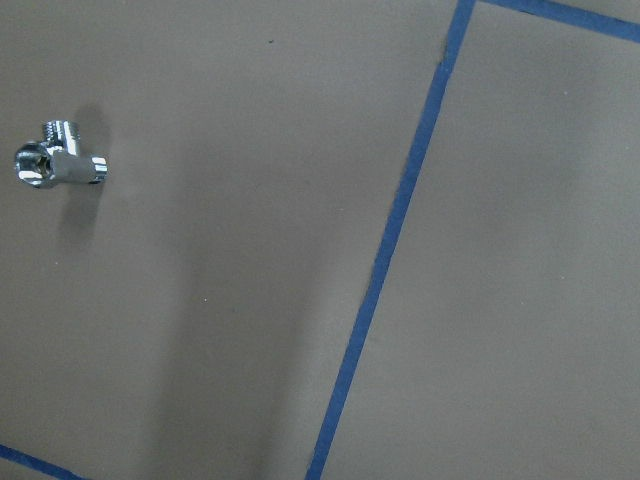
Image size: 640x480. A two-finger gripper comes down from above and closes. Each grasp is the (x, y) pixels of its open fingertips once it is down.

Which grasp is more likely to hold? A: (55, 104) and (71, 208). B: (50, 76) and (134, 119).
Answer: A

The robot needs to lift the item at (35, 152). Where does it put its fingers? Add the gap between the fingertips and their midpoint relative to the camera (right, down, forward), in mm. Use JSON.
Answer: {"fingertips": [[27, 140], [111, 178]], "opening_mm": 62, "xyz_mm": [-160, -50, 293]}

